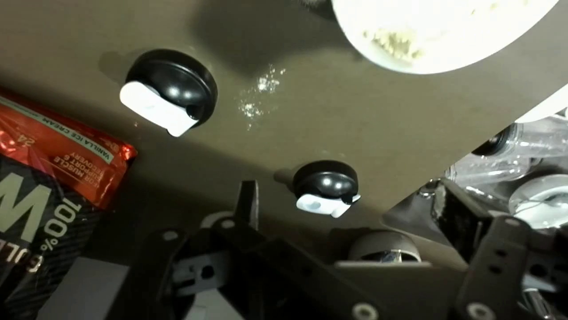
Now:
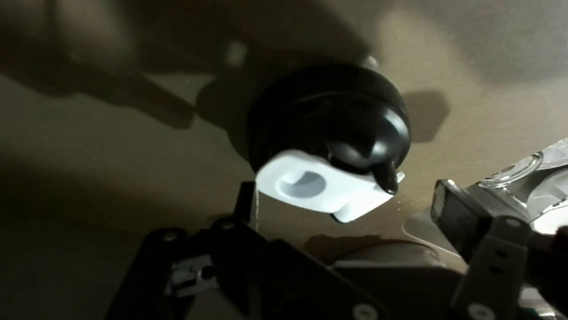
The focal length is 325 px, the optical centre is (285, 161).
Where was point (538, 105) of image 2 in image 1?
[411, 164]
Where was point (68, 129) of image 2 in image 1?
[225, 186]
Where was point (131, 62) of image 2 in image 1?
[251, 164]
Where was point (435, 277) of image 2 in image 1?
on the gripper
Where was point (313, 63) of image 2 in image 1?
[313, 159]
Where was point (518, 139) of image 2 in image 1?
[413, 177]
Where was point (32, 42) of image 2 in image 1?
[221, 162]
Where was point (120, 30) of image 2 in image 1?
[249, 157]
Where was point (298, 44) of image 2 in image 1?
[306, 155]
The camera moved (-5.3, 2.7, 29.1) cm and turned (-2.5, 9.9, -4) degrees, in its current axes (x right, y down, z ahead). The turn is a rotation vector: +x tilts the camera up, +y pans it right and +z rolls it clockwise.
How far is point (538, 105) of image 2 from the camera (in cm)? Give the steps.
In image 1: (411, 164)
Lens distortion: small
With the camera's turn undone = (411, 164) rotated by (2.5, -9.9, 4) degrees = (350, 156)
Parallax in x = 350 - 538 = -188 px
Pixels from centre = 350 - 285 = 65 px
Depth = (focal length * move right - pixels from centre * move ahead) / parallax = (325 * (-5.3) - 65 * 29.1) / (-188) = (-1722.5 - 1891.5) / (-188) = -3614 / (-188) = 19.2 cm
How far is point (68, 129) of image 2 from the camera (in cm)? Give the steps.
In image 1: (225, 186)
Lens distortion: small
With the camera's turn undone = (225, 186) rotated by (2.5, -9.9, 4) degrees = (163, 166)
Parallax in x = 163 - 68 = 95 px
Pixels from centre = 163 - 285 = -122 px
Depth = (focal length * move right - pixels from centre * move ahead) / parallax = (325 * (-5.3) - (-122) * 29.1) / 95 = (-1722.5 - (-3550.2)) / 95 = 1827.7 / 95 = 19.2 cm
